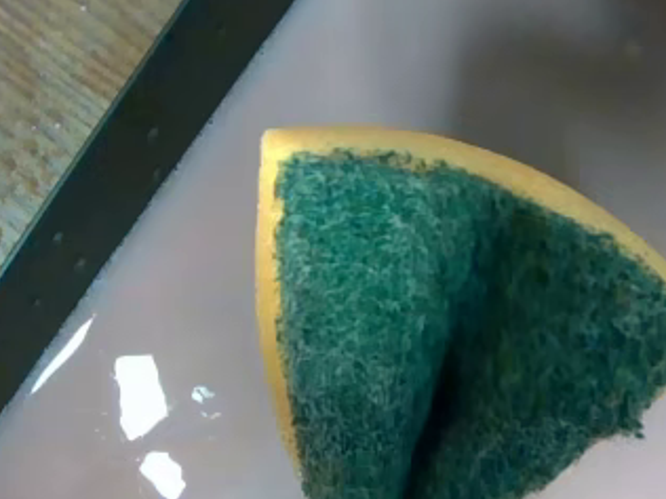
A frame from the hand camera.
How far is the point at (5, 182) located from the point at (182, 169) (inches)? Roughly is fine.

About 2 in apart.

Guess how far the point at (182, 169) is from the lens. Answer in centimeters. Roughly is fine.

Depth: 18 cm.

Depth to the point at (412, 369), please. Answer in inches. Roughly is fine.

It's 3 in away.

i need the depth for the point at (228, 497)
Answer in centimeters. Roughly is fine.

The depth is 19 cm.

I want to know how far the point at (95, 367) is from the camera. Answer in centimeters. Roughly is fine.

It's roughly 19 cm from the lens.

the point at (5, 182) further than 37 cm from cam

No

